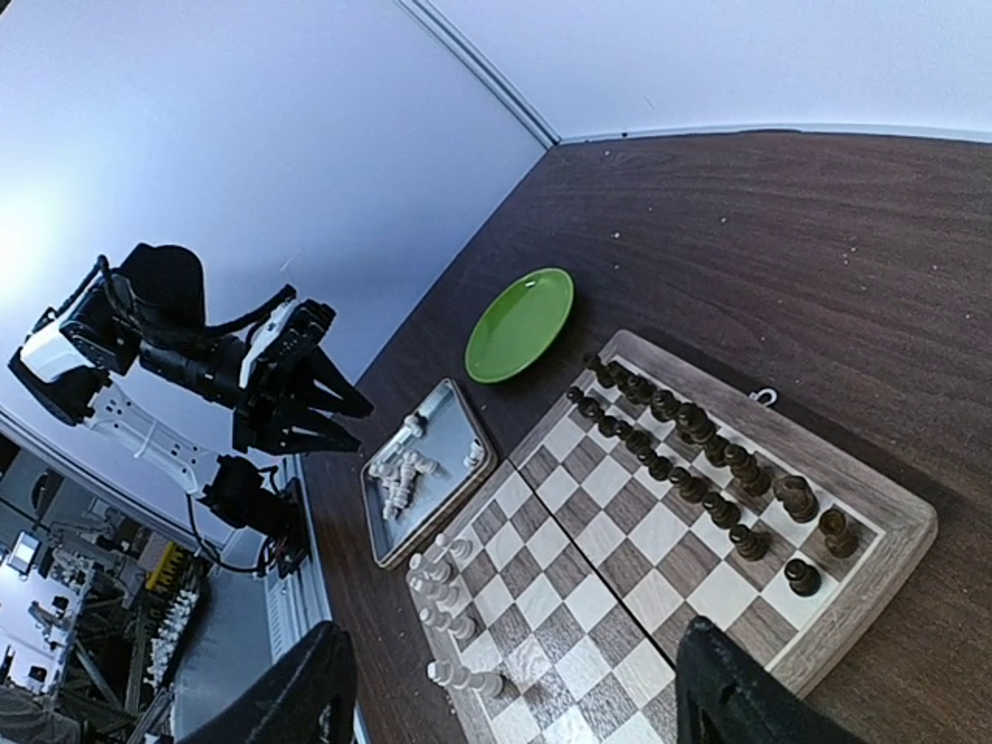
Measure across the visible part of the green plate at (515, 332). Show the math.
Physical size ≈ 15.2 cm
Edge pixels: (470, 375), (570, 276)
Size in pixels = √((570 − 470)² + (375 − 276)²) = 141 px
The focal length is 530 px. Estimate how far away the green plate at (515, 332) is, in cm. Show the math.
Depth = focal length × physical size / size in pixels = 530 × 15.2 / 141 = 57.1 cm
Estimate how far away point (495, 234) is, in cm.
80.8
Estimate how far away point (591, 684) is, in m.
0.26
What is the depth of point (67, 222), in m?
0.62
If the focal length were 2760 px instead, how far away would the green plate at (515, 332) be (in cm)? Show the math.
Depth = focal length × physical size / size in pixels = 2760 × 15.2 / 141 = 297.5 cm
